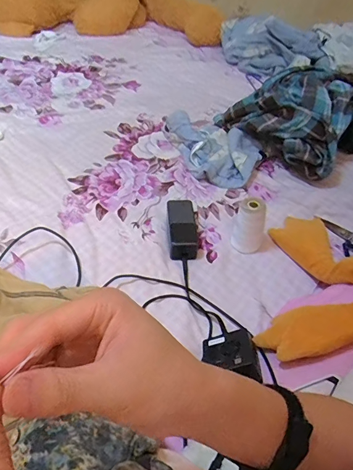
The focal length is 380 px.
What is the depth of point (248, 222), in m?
0.714
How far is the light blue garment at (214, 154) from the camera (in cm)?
96.5
